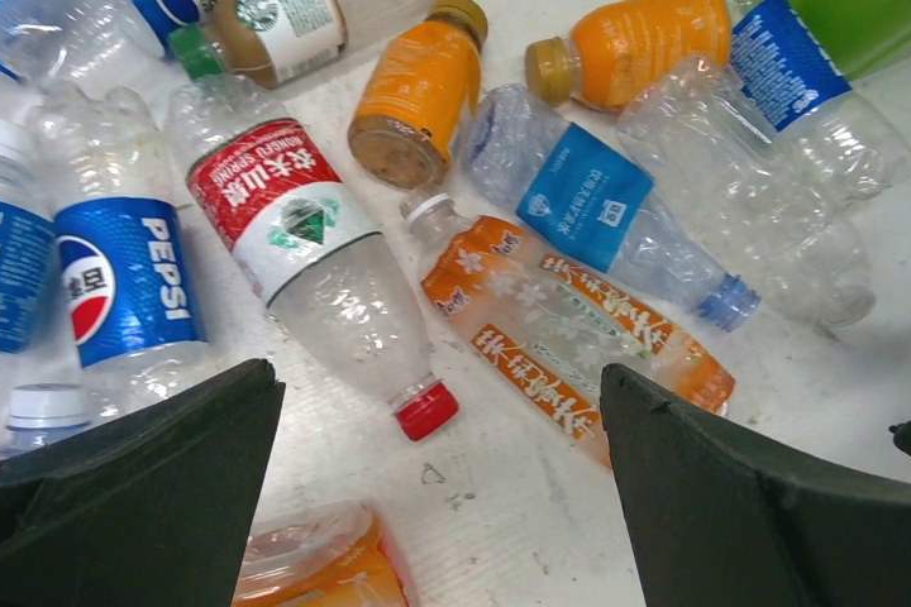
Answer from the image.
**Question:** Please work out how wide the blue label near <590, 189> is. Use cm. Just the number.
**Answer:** 6

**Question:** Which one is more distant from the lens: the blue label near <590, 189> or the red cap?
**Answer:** blue label

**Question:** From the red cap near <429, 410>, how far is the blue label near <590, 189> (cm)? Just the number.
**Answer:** 16

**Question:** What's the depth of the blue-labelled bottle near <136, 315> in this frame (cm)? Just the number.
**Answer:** 26

